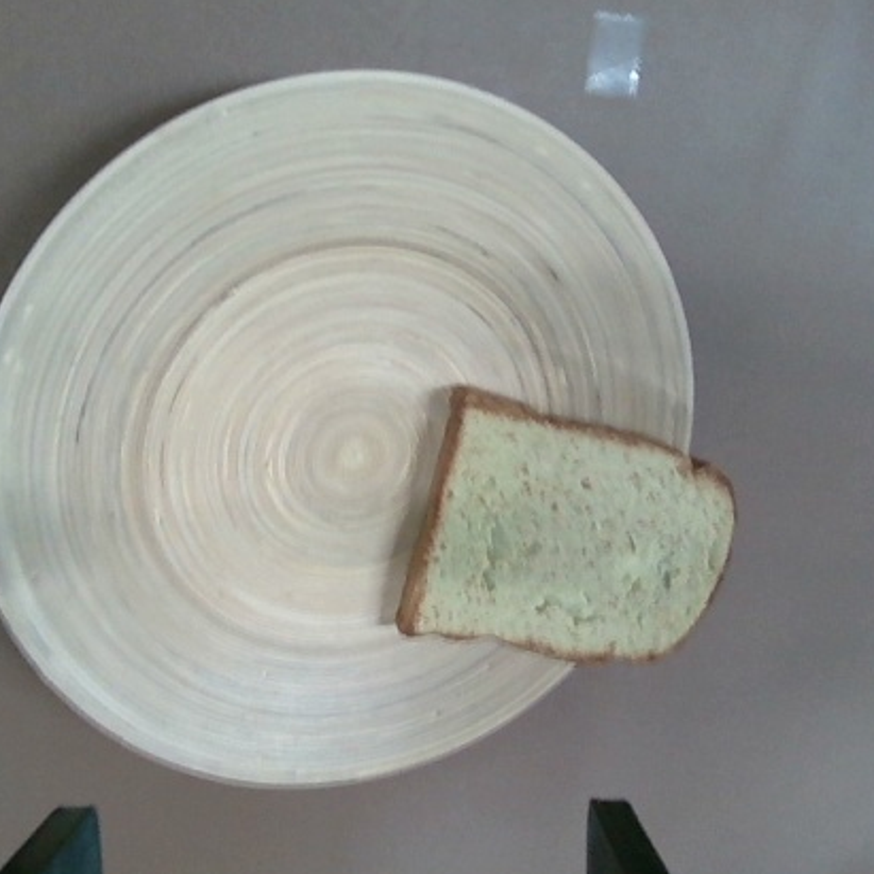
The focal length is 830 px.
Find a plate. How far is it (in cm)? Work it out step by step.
Location: (230, 343)
Endpoints: (143, 753), (491, 95)
Size in pixels = sqrt((491 - 143)**2 + (753 - 95)**2) = 744 px
Physical size ~ 29.3 cm
Distance from the camera = focal length * physical size / size in pixels = 830 * 29.3 / 744 = 32.7 cm
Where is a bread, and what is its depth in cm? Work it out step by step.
Location: (575, 539)
Endpoints: (430, 508), (718, 581)
Size in pixels = sqrt((718 - 430)**2 + (581 - 508)**2) = 297 px
Physical size ~ 14.3 cm
Distance from the camera = focal length * physical size / size in pixels = 830 * 14.3 / 297 = 40.0 cm
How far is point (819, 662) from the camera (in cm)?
55.4
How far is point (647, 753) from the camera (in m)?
0.528
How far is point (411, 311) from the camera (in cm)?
34.3
